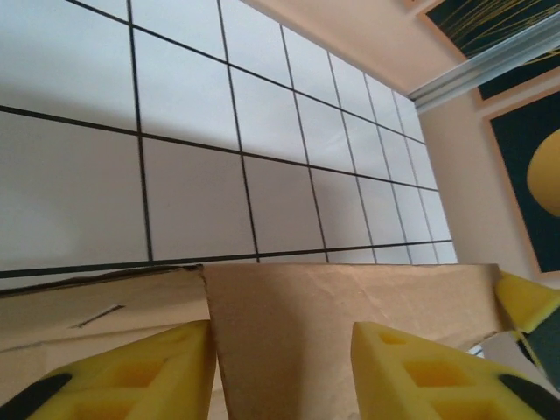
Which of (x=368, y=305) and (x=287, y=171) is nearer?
(x=368, y=305)

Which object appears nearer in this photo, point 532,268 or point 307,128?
point 307,128

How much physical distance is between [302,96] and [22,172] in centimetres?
31.9

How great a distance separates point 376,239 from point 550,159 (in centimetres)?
40.8

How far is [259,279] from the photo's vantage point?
9.8 cm

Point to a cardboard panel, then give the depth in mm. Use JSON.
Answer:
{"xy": [289, 315], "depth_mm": 101}

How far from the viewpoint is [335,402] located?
10.2 centimetres

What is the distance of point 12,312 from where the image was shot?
0.183 m

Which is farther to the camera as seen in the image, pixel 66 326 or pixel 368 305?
pixel 66 326

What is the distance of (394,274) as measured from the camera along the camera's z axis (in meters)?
0.154

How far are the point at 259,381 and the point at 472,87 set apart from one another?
31.38 inches

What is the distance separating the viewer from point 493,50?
25.76 inches

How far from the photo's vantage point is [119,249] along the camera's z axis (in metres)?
0.232

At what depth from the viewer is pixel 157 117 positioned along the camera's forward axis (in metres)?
0.281

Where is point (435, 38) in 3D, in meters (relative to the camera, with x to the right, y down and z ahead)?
(0.273, -0.301, 0.596)

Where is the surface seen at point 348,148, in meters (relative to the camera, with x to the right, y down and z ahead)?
(0.098, -0.089, 0.481)

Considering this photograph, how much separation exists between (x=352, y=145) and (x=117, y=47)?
1.050ft

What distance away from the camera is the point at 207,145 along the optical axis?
309mm
